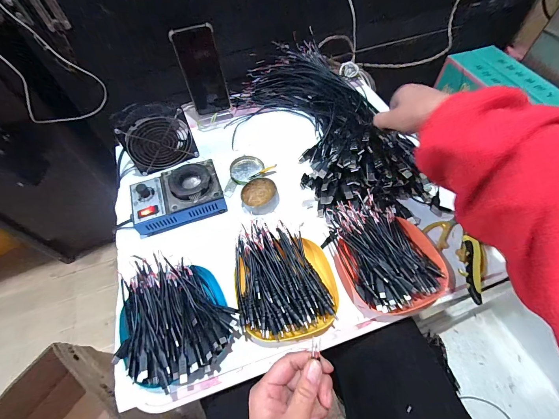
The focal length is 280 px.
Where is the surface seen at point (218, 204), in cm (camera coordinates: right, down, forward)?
(-10.6, -0.8, 48.7)

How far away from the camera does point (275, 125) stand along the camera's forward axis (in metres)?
0.622

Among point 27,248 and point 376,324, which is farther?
point 27,248

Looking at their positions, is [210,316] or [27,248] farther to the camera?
[27,248]

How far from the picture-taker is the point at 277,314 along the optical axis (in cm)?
36.4

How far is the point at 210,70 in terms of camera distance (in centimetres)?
56.8

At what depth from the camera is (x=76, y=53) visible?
52.3cm

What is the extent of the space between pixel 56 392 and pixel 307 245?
0.787 m

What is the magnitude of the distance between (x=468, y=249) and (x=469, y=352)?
549mm

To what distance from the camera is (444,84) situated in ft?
2.817

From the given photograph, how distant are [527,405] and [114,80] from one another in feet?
4.065

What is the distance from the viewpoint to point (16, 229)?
85.0 centimetres

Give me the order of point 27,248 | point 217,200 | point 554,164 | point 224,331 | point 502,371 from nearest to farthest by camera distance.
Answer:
1. point 554,164
2. point 224,331
3. point 217,200
4. point 502,371
5. point 27,248

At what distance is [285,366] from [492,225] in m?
0.263

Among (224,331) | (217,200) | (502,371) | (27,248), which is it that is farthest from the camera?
(27,248)

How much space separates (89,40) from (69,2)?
59 mm

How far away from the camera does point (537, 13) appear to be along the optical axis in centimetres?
74.6

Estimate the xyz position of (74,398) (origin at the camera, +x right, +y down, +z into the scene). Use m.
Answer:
(-0.560, 0.516, 0.772)

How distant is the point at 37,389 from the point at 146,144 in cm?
64.9

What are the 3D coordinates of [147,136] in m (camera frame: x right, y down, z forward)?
(-0.237, -0.131, 0.505)

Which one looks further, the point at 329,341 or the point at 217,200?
the point at 217,200

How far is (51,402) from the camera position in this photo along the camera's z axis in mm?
714

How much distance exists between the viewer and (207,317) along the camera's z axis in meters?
0.371
